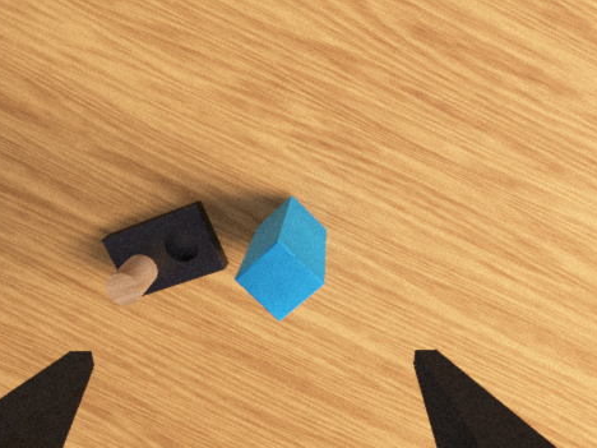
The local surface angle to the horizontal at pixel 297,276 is 0 deg.
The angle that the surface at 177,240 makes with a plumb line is 89 deg.
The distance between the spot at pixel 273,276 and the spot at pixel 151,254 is 99 mm.
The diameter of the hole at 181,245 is 20 mm.
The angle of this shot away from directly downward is 20 deg.
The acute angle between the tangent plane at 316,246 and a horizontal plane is 90 deg.
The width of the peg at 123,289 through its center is 19 mm.
